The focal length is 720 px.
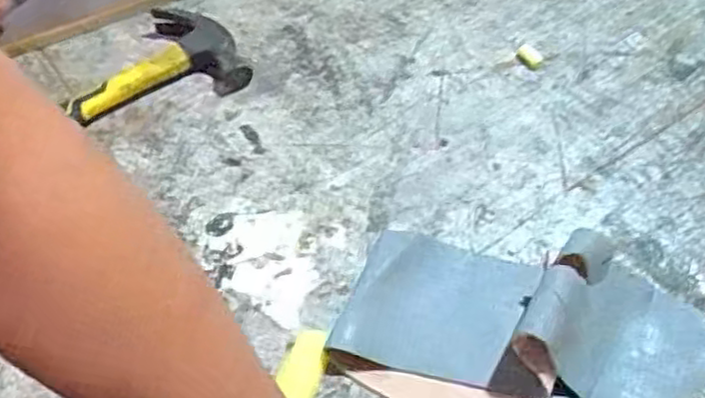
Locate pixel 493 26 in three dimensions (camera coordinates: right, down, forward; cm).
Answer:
(13.0, -15.9, 65.9)

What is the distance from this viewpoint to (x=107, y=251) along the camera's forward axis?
0.848 feet

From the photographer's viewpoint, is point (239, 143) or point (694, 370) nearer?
point (694, 370)

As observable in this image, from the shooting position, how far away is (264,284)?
0.533m

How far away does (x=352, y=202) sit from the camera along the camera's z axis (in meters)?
0.568

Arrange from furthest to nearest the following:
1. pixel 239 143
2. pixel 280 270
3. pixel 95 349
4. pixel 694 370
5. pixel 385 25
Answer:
1. pixel 385 25
2. pixel 239 143
3. pixel 280 270
4. pixel 694 370
5. pixel 95 349

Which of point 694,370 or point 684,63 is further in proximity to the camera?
point 684,63

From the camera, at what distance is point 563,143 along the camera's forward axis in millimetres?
580

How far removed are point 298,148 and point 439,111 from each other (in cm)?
12.4

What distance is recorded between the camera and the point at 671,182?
0.548 meters

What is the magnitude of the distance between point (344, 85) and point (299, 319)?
0.741ft

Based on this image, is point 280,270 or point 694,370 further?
point 280,270

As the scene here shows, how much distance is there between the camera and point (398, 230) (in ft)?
1.765

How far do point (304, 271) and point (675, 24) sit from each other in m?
0.397

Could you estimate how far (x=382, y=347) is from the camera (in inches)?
19.22

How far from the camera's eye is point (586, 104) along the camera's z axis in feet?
1.970

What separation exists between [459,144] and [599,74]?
0.142m

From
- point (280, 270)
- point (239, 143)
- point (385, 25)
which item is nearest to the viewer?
point (280, 270)

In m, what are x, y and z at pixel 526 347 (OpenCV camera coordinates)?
(0.112, 0.095, 0.460)

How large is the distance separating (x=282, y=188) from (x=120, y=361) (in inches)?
12.02

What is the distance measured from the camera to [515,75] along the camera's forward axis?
0.624m

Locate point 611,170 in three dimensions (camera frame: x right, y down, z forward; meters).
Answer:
(0.204, -0.022, 0.562)

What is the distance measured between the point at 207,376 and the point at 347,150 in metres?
0.326
